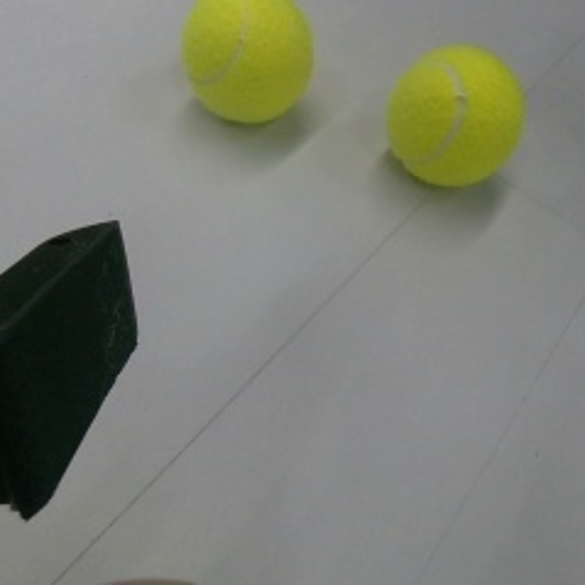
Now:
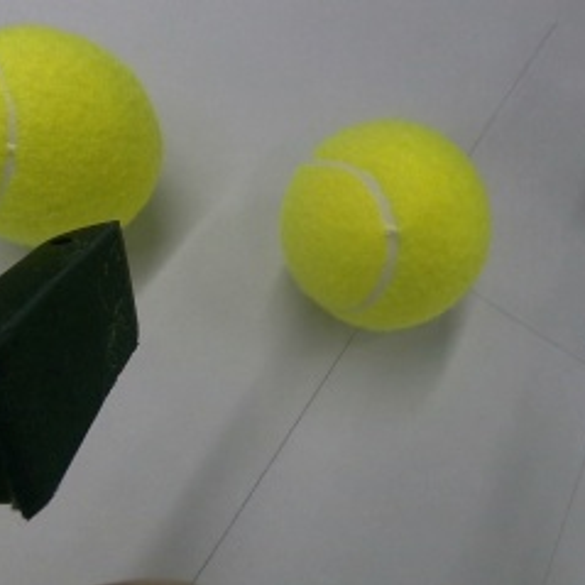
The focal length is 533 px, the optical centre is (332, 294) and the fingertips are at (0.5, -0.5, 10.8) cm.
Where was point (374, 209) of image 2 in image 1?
[450, 83]
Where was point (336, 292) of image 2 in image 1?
[420, 141]
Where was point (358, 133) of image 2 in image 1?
[442, 48]
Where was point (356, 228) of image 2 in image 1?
[437, 94]
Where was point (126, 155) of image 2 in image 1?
[297, 55]
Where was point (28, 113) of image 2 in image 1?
[253, 20]
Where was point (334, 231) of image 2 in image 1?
[423, 98]
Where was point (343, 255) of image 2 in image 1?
[428, 112]
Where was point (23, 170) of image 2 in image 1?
[245, 51]
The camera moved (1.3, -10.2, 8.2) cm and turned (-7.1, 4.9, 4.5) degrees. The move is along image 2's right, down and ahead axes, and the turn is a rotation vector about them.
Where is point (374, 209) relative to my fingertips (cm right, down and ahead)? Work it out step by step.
Same point in image 1: (450, 83)
Lens distortion: small
Without the rotation = (450, 83) rotated by (7.1, -4.9, -4.5) degrees = (388, -1)
Disparity in y = -1 - 209 = -210 px
Pixels from centre = -1 - 294 = -295 px
Depth = (focal length * move down - pixels from centre * move ahead) / disparity = (533 * (-10.2) - (-295) * 8.2) / (-210) = (-5436.6 - (-2419)) / (-210) = -3017.6 / (-210) = 14.4 cm
Right of the camera = (x - centre x) * depth / focal length = (374 - 332) * 14.4 / 533 = 1.1 cm
Down from the camera = (y - centre y) * depth / focal length = (209 - 294) * 14.4 / 533 = -2.3 cm
From the fingertips = (right, down, depth) - fingertips = (1.1, -2.3, 14.4) - (0.5, -0.5, 10.8) = (0.6, -1.8, 3.6) cm
Is that point where the fingertips would close? no
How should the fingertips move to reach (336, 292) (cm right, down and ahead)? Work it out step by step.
Same point in image 1: (420, 141)
Lens distortion: small
Without the rotation = (420, 141) rotated by (7.1, -4.9, -4.5) degrees = (361, 63)
Disparity in y = 63 - 292 = -229 px
Pixels from centre = 63 - 294 = -231 px
Depth = (focal length * move down - pixels from centre * move ahead) / disparity = (533 * (-10.2) - (-231) * 8.2) / (-229) = (-5436.6 - (-1894.2)) / (-229) = -3542.4 / (-229) = 15.5 cm
Right of the camera = (x - centre x) * depth / focal length = (336 - 332) * 15.5 / 533 = 0.1 cm
Down from the camera = (y - centre y) * depth / focal length = (292 - 294) * 15.5 / 533 = -0.1 cm
From the fingertips = (right, down, depth) - fingertips = (0.1, -0.1, 15.5) - (0.5, -0.5, 10.8) = (-0.4, 0.4, 4.7) cm
Is that point where the fingertips would close? no
